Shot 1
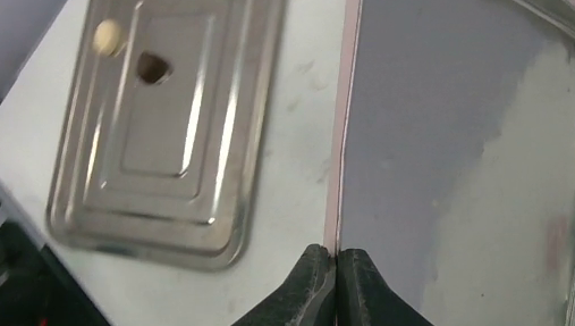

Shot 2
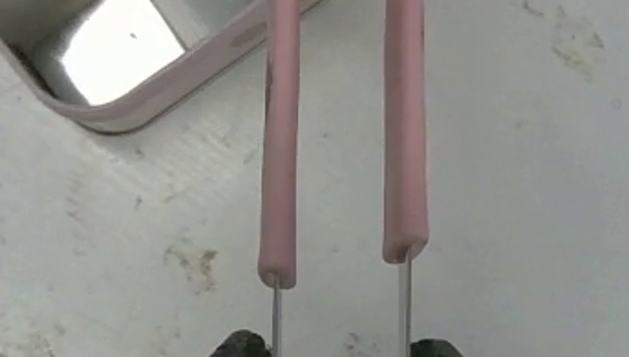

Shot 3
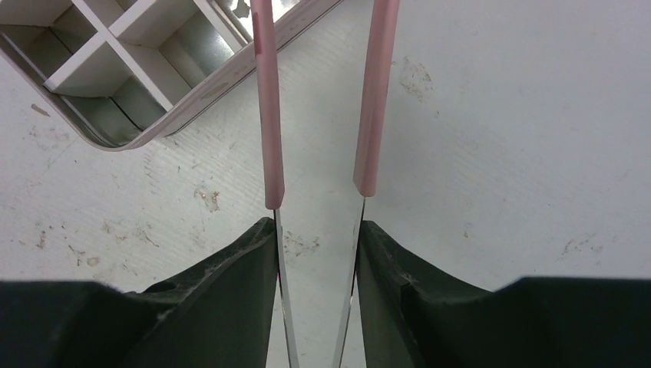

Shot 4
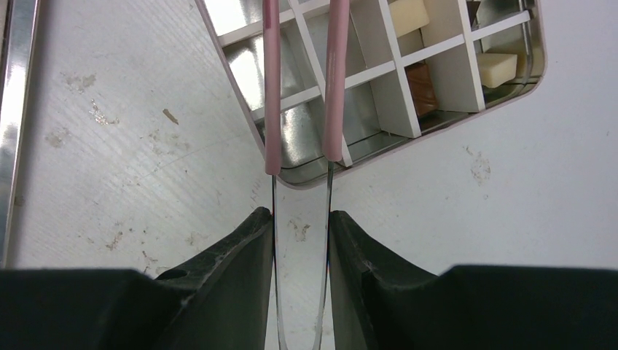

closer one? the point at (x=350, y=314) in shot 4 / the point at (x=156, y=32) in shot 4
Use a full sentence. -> When the point at (x=350, y=314) in shot 4 and the point at (x=156, y=32) in shot 4 are compared by distance to the camera, the closer is the point at (x=350, y=314) in shot 4.
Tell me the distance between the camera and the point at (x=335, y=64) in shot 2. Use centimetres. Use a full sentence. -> The camera sees the point at (x=335, y=64) in shot 2 at a depth of 28.7 centimetres.
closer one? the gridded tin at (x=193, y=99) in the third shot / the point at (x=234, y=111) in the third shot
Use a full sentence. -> In the depth comparison of the gridded tin at (x=193, y=99) in the third shot and the point at (x=234, y=111) in the third shot, the closer one is the gridded tin at (x=193, y=99) in the third shot.
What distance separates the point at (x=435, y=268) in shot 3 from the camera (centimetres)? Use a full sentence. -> The point at (x=435, y=268) in shot 3 sits 8.6 centimetres from the camera.
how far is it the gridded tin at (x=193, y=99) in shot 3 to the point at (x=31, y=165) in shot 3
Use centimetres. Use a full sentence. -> The estimated distance from the point at (x=31, y=165) in shot 3 to the gridded tin at (x=193, y=99) in shot 3 is 15.0 centimetres.
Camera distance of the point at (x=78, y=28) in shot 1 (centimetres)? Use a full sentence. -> The depth of the point at (x=78, y=28) in shot 1 is 63.5 centimetres.
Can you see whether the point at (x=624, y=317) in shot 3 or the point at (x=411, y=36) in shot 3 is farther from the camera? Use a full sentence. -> Of the point at (x=624, y=317) in shot 3 and the point at (x=411, y=36) in shot 3, the more distant from the viewpoint is the point at (x=411, y=36) in shot 3.
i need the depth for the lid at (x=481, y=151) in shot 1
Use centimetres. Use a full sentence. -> The image puts the lid at (x=481, y=151) in shot 1 at a depth of 19.8 centimetres.
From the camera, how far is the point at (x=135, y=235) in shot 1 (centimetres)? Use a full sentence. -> The camera sees the point at (x=135, y=235) in shot 1 at a depth of 52.3 centimetres.
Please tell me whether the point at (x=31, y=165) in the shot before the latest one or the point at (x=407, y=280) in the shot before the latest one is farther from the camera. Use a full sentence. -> Between the point at (x=31, y=165) in the shot before the latest one and the point at (x=407, y=280) in the shot before the latest one, the more distant from the lens is the point at (x=31, y=165) in the shot before the latest one.
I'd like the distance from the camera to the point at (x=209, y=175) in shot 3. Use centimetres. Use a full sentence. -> The distance between the lens and the point at (x=209, y=175) in shot 3 is 23.1 centimetres.
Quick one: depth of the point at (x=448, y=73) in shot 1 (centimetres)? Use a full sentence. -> The depth of the point at (x=448, y=73) in shot 1 is 18.7 centimetres.
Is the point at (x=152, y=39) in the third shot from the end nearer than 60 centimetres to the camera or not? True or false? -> true
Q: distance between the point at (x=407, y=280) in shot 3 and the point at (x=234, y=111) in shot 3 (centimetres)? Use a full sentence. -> The actual distance between the point at (x=407, y=280) in shot 3 and the point at (x=234, y=111) in shot 3 is close to 17.7 centimetres.
